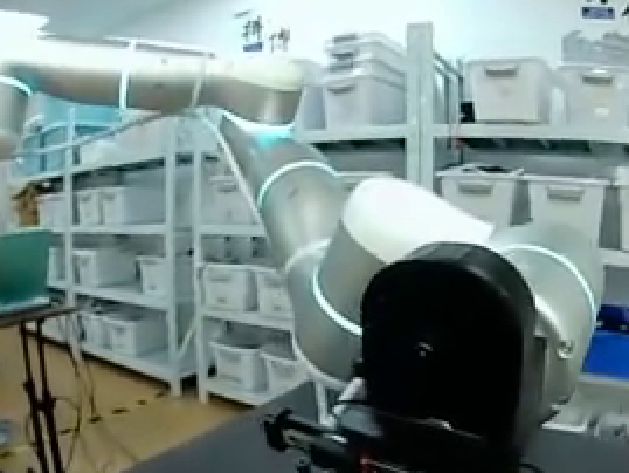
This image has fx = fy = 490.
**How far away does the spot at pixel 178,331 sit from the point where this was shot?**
2545mm.

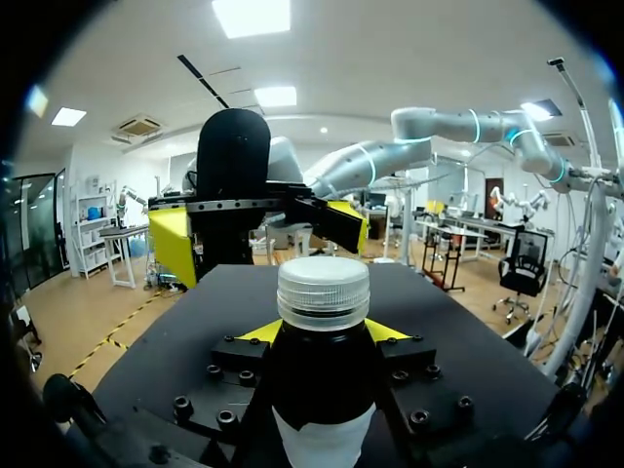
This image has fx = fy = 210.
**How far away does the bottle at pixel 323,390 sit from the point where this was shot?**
79mm.

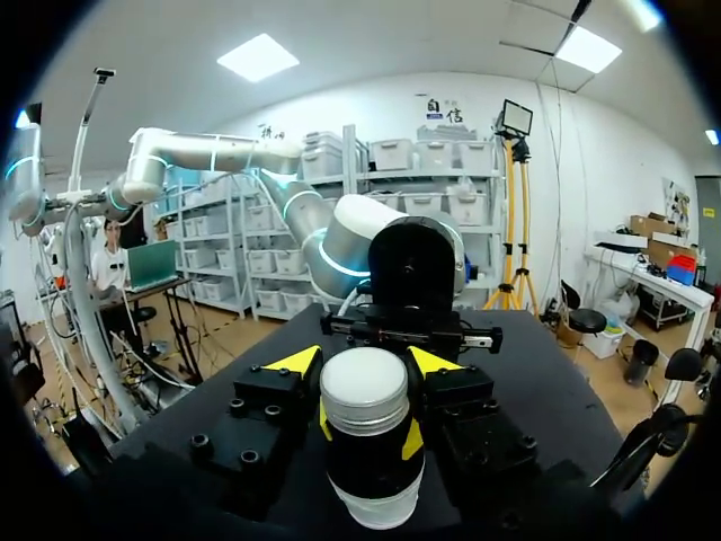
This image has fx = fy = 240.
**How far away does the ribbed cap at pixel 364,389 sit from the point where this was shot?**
87mm.

